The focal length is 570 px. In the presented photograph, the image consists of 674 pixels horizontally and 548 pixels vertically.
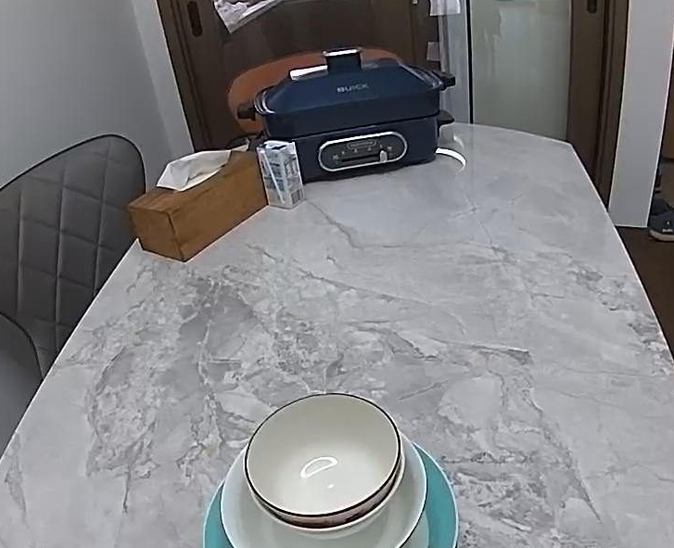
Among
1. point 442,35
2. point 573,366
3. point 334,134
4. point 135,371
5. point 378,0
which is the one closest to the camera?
point 573,366

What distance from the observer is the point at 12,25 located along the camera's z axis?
47.84 inches

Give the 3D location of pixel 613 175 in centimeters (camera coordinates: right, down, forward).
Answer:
(106.6, -44.6, 206.6)

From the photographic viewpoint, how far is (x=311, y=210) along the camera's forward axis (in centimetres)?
96.0

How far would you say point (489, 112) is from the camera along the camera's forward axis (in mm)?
2199

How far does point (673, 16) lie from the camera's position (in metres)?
1.662

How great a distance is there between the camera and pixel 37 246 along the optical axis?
1073mm

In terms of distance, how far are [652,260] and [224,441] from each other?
6.661 ft

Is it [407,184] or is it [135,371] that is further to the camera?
[407,184]

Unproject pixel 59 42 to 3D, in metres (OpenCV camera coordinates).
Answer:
(-0.788, -0.728, 1.437)

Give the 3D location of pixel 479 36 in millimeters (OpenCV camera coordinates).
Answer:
(517, -946, 2029)

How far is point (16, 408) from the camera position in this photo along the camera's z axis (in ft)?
3.893

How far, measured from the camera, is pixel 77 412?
2.108 feet

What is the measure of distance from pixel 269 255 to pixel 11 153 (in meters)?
0.854

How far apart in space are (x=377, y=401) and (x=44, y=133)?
4.185ft

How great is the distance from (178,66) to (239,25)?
10.65 inches

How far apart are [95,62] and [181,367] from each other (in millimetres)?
1394

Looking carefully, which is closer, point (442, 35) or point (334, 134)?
point (334, 134)

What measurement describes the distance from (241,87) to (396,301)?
91.8 cm

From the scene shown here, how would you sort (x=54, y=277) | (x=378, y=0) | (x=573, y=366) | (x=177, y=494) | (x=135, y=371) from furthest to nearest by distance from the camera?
1. (x=378, y=0)
2. (x=54, y=277)
3. (x=135, y=371)
4. (x=573, y=366)
5. (x=177, y=494)

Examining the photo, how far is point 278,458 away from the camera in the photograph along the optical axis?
41.2cm

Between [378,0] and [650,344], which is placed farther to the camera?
[378,0]

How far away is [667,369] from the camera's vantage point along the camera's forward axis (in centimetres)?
56.8
